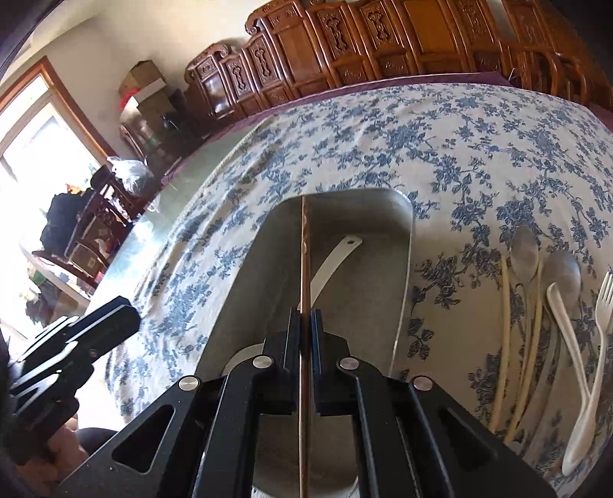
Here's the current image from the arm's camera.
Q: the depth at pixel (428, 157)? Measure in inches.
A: Looks like 9.4in.
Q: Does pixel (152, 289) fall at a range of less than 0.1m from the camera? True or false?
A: false
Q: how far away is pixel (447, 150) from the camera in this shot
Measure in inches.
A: The depth is 9.1in.
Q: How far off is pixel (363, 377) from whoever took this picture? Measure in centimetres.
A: Estimated at 7.1cm.
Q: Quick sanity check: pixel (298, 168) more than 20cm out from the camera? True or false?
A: true
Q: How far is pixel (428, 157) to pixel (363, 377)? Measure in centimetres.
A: Estimated: 26.6cm.
